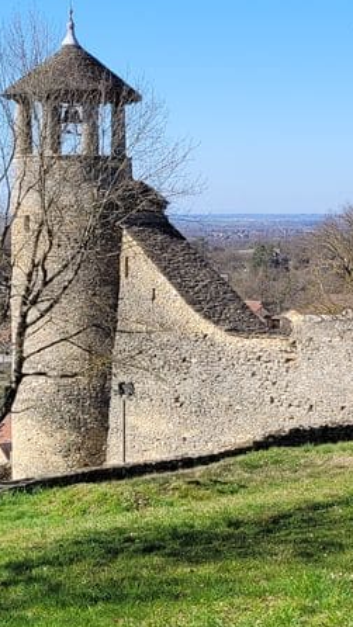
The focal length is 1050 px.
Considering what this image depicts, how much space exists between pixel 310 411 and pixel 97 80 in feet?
27.3

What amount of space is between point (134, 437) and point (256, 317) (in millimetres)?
4160

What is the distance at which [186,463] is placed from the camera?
1718 cm

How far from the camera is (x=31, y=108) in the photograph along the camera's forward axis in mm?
21789

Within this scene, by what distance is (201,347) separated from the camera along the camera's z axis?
2456cm

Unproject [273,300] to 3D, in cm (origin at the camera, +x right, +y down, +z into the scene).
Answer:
(564, -76, 6129)

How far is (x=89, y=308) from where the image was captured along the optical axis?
2463 cm

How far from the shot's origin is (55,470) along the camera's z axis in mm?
24331

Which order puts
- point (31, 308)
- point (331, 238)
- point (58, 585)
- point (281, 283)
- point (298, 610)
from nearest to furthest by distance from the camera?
point (298, 610), point (58, 585), point (31, 308), point (331, 238), point (281, 283)

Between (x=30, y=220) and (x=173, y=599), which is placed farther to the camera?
(x=30, y=220)

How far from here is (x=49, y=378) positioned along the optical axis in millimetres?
24368

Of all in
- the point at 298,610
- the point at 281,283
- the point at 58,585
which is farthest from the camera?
the point at 281,283

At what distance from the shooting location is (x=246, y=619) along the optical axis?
7132 mm

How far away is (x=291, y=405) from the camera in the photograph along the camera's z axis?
902 inches

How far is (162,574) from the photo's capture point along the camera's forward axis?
29.2ft

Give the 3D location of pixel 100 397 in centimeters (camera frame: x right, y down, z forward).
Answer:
(-182, 200, 2497)

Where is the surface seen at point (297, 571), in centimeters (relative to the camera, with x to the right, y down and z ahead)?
(98, 209, 843)

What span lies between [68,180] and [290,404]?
681cm

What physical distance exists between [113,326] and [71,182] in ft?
13.5

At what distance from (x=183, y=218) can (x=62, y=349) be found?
13.7 ft

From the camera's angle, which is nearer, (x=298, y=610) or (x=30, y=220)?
(x=298, y=610)

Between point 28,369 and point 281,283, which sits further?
point 281,283

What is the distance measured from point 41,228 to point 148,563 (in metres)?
12.7
